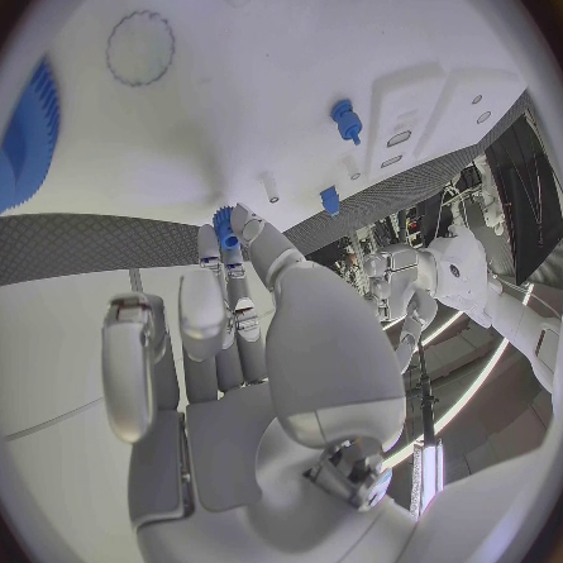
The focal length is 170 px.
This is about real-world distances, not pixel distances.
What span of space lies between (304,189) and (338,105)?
0.314 ft

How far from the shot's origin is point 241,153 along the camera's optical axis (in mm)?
95

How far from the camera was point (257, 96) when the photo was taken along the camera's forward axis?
63 mm

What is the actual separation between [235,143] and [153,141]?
0.046 metres

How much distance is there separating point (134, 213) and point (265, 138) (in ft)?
0.335

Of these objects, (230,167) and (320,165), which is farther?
(320,165)

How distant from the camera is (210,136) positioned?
73 mm

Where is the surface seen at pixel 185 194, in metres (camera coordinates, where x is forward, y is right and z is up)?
(0.106, -0.069, 0.051)

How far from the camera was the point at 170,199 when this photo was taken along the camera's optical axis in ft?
0.337

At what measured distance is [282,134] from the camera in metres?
0.093

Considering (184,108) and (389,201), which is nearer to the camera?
(184,108)

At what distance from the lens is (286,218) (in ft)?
0.782

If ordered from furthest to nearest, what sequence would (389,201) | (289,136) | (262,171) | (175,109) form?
(389,201), (262,171), (289,136), (175,109)

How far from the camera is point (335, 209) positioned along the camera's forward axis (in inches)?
7.47

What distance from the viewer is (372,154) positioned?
0.129 metres

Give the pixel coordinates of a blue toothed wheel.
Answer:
[25, 136]

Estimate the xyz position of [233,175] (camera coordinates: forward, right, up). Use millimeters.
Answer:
(112, -34, 62)
